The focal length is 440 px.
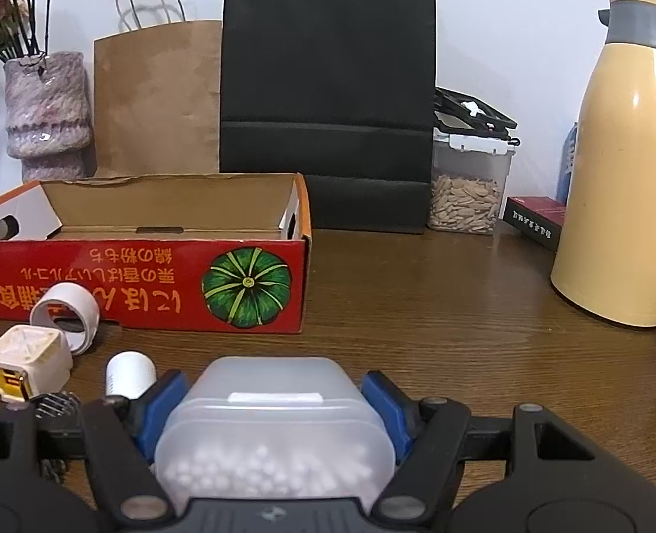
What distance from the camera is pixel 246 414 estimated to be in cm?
8.7

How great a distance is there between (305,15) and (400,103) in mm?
153

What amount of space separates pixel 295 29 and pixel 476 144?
25.4 centimetres

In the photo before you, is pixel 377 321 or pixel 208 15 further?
pixel 208 15

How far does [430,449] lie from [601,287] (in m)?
0.357

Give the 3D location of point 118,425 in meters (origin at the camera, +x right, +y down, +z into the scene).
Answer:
(-0.042, 0.033, 0.079)

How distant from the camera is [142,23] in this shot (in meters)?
0.545

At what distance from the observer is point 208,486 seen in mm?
74

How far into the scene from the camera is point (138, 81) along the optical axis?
0.526m

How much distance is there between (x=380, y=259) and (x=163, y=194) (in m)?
0.257

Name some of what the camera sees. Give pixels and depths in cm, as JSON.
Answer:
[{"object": "open red cardboard box", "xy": [121, 280], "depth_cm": 27.8}, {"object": "seed container", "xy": [469, 180], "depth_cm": 53.2}, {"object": "yellow thermos", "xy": [637, 168], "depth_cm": 30.0}, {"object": "black bag", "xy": [328, 97], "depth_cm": 48.8}, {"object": "brown paper bag", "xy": [156, 97], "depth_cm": 52.8}]

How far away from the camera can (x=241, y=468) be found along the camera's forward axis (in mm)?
77

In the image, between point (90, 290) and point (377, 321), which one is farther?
point (377, 321)

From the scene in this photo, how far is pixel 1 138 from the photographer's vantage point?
1.989 feet

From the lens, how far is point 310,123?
0.500 m

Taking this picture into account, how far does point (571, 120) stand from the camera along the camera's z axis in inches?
23.38

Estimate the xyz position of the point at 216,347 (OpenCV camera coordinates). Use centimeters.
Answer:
(-7.4, 5.4, 28.4)

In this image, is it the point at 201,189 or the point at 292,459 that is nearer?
the point at 292,459
